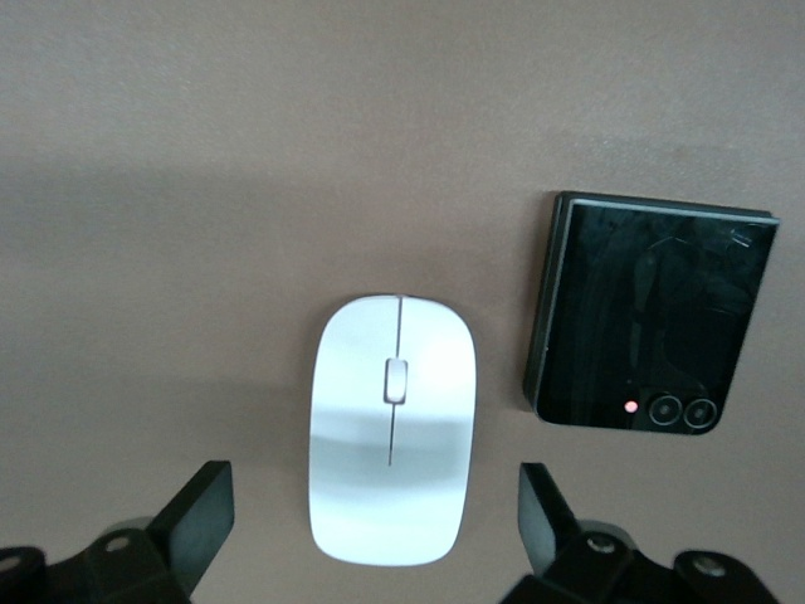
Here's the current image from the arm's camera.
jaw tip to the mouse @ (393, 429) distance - 2 cm
